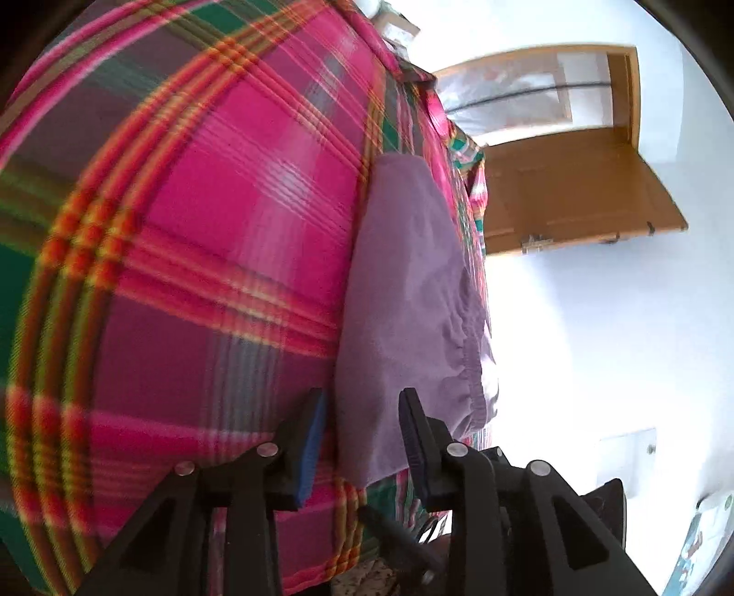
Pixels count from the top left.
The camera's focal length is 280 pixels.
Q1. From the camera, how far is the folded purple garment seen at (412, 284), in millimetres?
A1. ~178 mm

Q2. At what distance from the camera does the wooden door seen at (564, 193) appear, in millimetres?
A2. ~1291 mm

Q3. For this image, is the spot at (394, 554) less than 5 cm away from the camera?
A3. no

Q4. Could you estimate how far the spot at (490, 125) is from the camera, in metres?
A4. ~1.64 m

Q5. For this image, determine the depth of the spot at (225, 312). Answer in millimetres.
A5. ~102 mm

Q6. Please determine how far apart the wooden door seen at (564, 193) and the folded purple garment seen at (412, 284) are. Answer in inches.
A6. ~72 in

